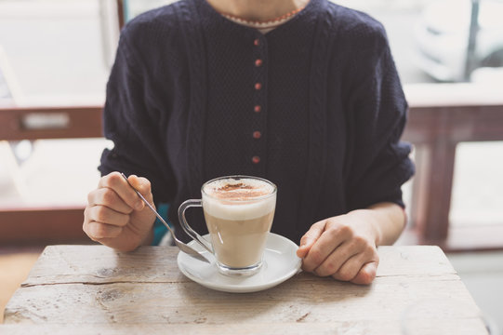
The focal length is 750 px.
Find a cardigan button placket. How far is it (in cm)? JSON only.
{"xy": [258, 101], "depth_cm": 108.8}
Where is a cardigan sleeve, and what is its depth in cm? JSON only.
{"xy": [376, 127], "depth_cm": 111.2}
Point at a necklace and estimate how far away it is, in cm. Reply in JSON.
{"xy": [263, 22], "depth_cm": 109.7}
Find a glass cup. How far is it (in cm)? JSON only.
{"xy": [234, 221], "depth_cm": 88.8}
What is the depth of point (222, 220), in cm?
89.1
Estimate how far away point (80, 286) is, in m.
0.90
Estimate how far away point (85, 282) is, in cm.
90.4
